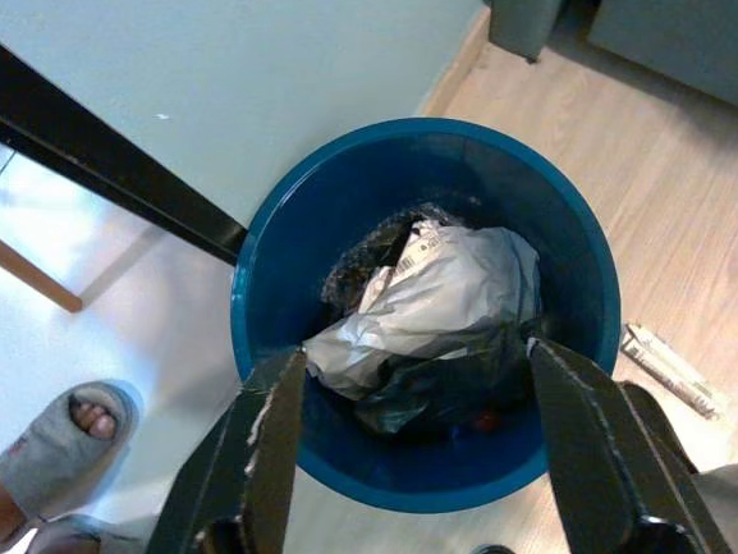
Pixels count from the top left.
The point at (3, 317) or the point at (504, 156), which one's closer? the point at (504, 156)
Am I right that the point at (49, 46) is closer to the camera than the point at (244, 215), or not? yes
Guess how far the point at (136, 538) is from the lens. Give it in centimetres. 67.6 cm
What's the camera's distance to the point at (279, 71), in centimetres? 37.5 cm
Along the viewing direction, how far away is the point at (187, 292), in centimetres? 74.0 cm
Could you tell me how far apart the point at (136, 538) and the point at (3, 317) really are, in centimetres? 38.9 cm
